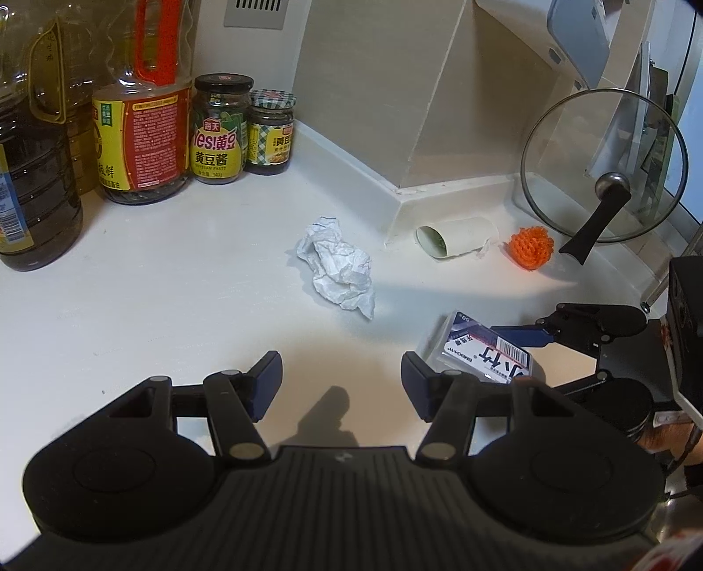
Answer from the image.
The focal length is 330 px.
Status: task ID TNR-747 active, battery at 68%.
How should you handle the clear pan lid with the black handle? Grip it firmly by its black handle and move it slowly, as the clear part may be breakable glass.
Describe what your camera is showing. A white counter holds bottles and jars at the back left, a crumpled white paper in the middle, and a tube, an orange scrubber, a clear lid and a small blue and white pack to the right, with black gripper parts in front.
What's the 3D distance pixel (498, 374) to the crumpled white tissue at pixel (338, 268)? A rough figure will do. 147 mm
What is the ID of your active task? My active task ID is TNR-747.
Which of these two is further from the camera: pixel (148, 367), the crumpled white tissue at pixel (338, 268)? The crumpled white tissue at pixel (338, 268)
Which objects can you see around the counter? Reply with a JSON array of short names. ["large plastic bottles", "jars", "crumpled white paper", "pale cardboard-like tube", "orange mesh scrubber", "clear lid with black handle", "small blue and white pack", "black gripper"]
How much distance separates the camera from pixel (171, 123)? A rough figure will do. 264 mm
